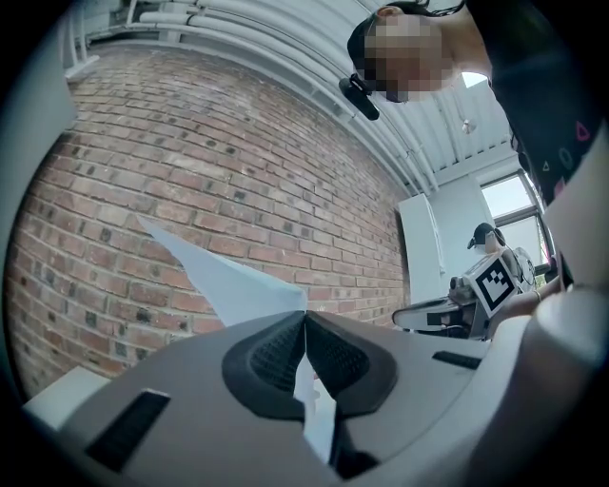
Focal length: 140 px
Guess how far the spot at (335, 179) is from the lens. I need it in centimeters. 83.4 centimeters.
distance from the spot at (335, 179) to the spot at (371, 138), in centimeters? 103.5 centimeters.
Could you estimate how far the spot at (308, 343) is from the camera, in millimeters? 96 millimeters.
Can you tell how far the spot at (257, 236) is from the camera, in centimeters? 47.9 centimeters.
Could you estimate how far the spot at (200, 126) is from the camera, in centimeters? 41.9 centimeters.
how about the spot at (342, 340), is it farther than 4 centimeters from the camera Yes.
